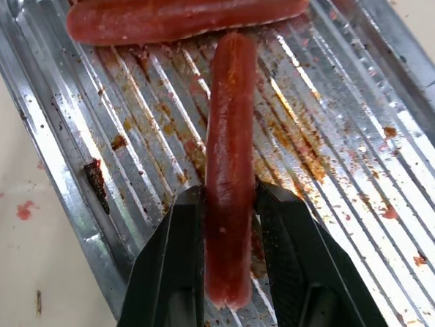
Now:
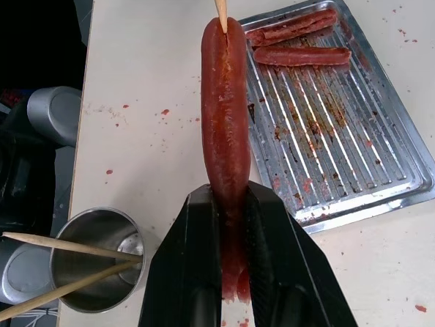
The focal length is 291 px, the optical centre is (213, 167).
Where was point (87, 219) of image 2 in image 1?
out of view
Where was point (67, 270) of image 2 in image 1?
out of view
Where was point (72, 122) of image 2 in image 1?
out of view
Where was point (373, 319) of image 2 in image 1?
out of view
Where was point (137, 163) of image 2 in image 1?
out of view
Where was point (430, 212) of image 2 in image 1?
out of view
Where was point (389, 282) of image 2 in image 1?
out of view
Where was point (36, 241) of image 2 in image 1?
out of view
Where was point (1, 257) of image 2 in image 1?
out of view
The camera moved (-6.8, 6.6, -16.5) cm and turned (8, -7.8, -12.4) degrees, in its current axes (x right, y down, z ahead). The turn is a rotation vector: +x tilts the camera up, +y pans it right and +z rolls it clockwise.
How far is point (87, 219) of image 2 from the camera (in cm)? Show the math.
Same point in image 1: out of view, so can't triangulate
Depth by eye ≈ 20.9 cm
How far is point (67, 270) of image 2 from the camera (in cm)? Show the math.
Same point in image 1: out of view, so can't triangulate
Depth by eye ≈ 20.3 cm
